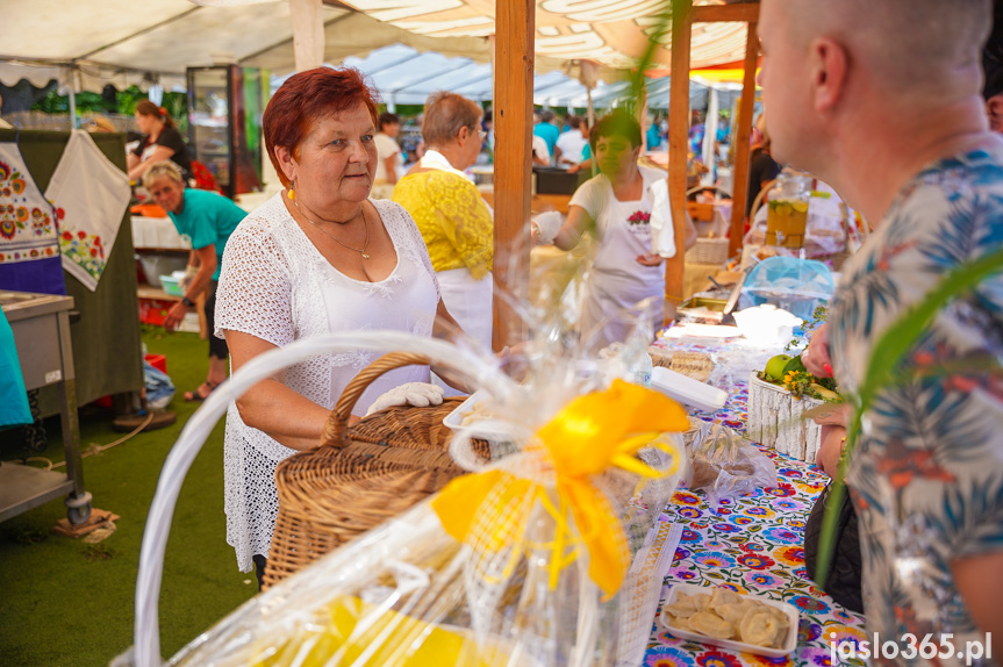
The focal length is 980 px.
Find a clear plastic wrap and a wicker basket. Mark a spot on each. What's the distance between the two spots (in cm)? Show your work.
Clear plastic wrap: at (725, 464), depth: about 181.3 cm
Wicker basket: at (359, 474), depth: about 126.5 cm
Gap across the image: about 59.8 cm
Depth gap = 181.3 - 126.5 = 54.8 cm
Total distance = sqrt(gap across the image^2 + depth gap^2) = sqrt(59.8^2 + 54.8^2) = 81.1 cm
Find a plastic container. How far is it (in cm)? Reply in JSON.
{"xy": [730, 643], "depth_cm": 131.6}
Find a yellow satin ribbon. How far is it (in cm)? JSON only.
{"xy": [577, 492], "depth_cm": 100.7}
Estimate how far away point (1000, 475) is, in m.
0.85
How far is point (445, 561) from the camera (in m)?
1.07
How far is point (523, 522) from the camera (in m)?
1.03
